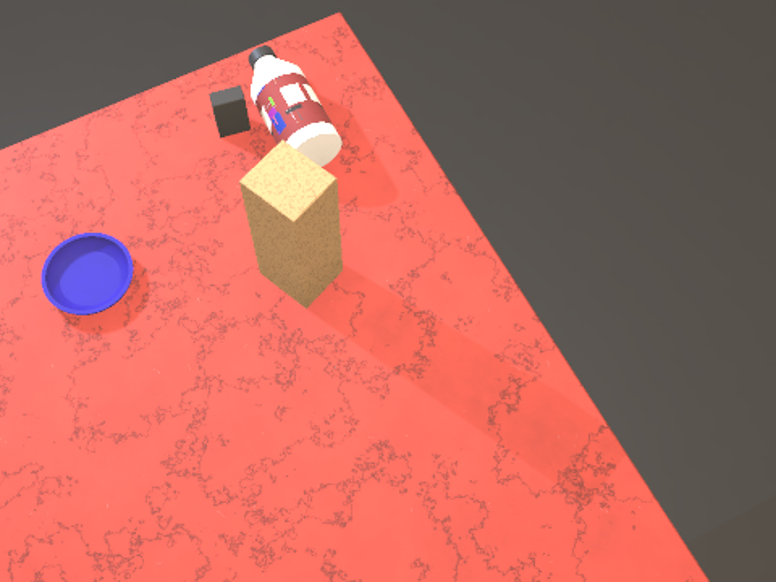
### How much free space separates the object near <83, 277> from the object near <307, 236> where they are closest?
127 millimetres.

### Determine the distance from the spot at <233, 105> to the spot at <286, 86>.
60 millimetres.

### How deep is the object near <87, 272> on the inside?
13 millimetres.

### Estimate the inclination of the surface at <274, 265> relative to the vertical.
0 degrees.

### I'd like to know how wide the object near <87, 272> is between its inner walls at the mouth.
84 millimetres.

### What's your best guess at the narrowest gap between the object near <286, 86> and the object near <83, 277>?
187 millimetres.

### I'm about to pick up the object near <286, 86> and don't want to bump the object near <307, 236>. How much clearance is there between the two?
69 millimetres.

